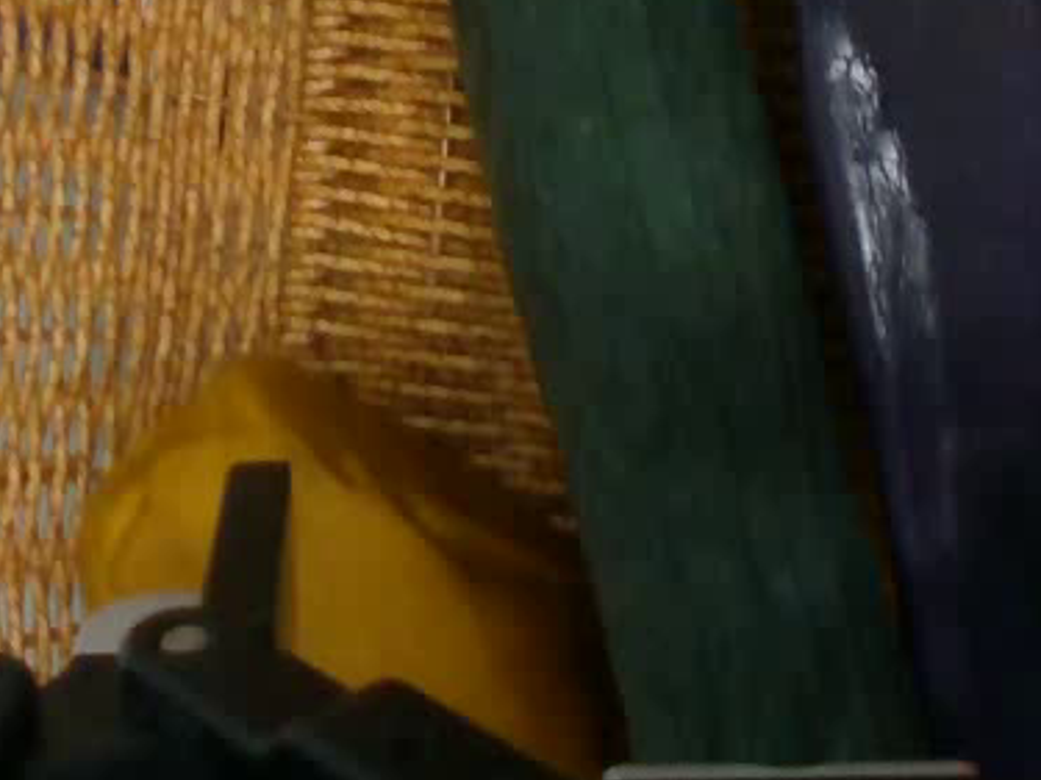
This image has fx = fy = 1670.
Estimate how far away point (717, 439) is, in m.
0.211
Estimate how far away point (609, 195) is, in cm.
21.8
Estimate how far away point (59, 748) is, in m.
0.130
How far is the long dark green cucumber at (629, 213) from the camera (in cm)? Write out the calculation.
Physical span: about 3.7 cm
Endpoints: (507, 245), (778, 176)
Span in the image = sqrt((778 - 507)^2 + (245 - 176)^2) = 280 px
Distance = focal length * physical span / span in the image = 1670 * 3.7 / 280 = 22.1 cm
